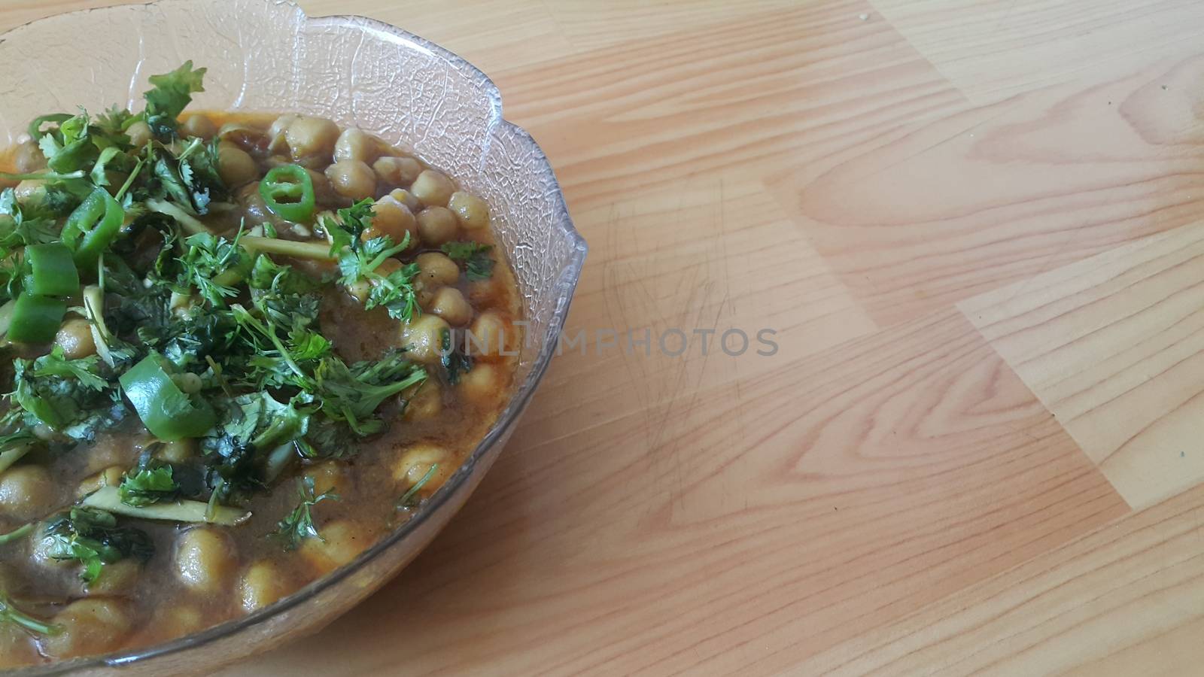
Prompt: Estimate depth: the chickpea seen at (88, 628). No need to be exact.
Response: I'd say 154 mm.

Prompt: Estimate depth: the spot at pixel (33, 441). No need to be exact.
Response: I'd say 168 mm.

Prompt: Estimate depth: the spot at pixel (431, 356). No need to be exact.
Response: I'd say 187 mm.

Prompt: Estimate depth: the spot at pixel (299, 217). No need to be exact.
Response: I'd say 193 mm.

